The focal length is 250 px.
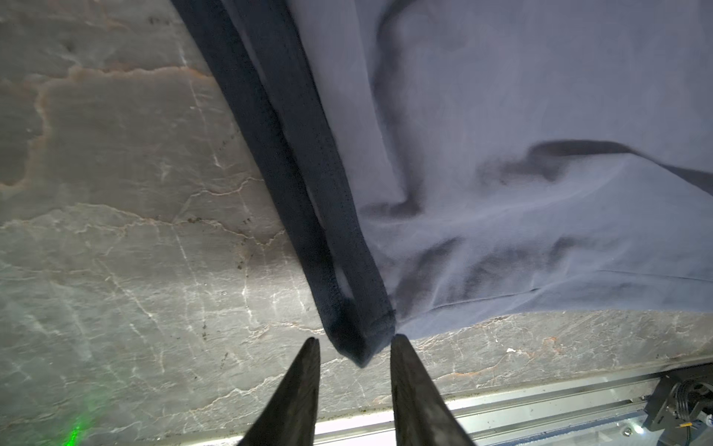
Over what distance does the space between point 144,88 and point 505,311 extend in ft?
0.735

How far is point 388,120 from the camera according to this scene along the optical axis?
11.0 cm

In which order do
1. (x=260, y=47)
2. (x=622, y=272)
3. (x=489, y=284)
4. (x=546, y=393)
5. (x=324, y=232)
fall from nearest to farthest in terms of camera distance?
(x=260, y=47), (x=324, y=232), (x=489, y=284), (x=622, y=272), (x=546, y=393)

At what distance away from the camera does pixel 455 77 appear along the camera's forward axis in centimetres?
11.2

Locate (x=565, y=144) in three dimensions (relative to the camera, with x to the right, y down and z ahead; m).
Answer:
(0.111, -0.035, 0.132)

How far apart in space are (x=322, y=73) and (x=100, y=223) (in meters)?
0.110

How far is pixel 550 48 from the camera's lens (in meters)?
0.120

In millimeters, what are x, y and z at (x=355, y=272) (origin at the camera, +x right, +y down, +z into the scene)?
(0, 27, 124)

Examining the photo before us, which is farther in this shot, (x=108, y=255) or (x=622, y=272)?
(x=622, y=272)

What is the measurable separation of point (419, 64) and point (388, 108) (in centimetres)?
2.2

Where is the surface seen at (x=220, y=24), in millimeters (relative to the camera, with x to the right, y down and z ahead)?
(-51, -67, 94)

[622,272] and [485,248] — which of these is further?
[622,272]

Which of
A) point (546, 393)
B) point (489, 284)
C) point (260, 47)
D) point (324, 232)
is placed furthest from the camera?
point (546, 393)

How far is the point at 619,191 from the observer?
0.486ft

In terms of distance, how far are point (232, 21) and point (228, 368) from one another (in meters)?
0.156

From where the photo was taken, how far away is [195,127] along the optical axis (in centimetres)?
10.3

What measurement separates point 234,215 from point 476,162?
118 millimetres

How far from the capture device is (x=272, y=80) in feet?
0.327

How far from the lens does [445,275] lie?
0.449 ft

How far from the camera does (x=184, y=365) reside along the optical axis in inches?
5.21

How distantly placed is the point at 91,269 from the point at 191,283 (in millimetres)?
39

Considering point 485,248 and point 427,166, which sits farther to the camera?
point 485,248

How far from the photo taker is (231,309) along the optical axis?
0.130 meters
